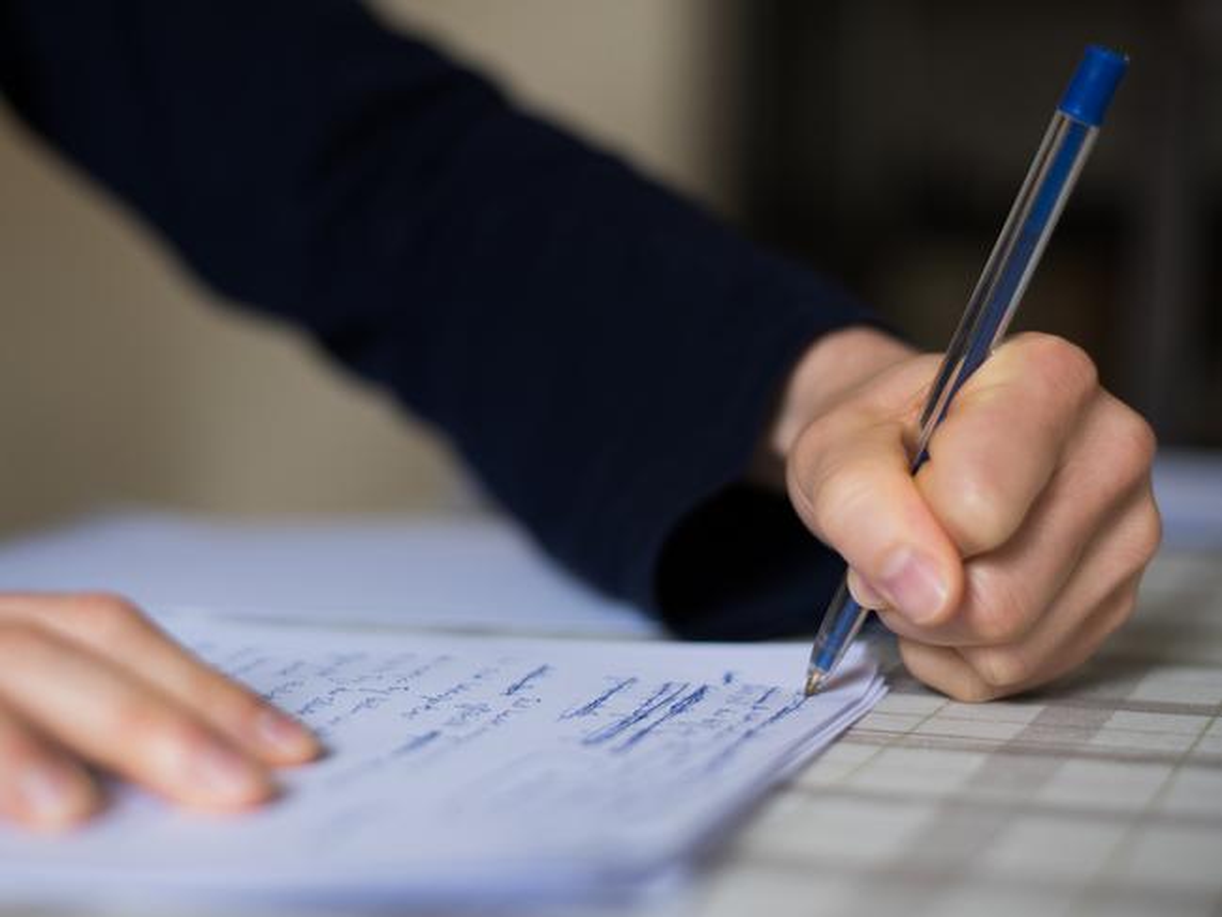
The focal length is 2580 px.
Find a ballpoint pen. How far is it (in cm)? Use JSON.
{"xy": [993, 294], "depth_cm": 49.3}
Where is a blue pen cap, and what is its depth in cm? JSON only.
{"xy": [1093, 85], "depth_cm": 47.5}
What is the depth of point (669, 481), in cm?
59.8
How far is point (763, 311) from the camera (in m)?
0.62
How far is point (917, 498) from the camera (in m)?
0.48
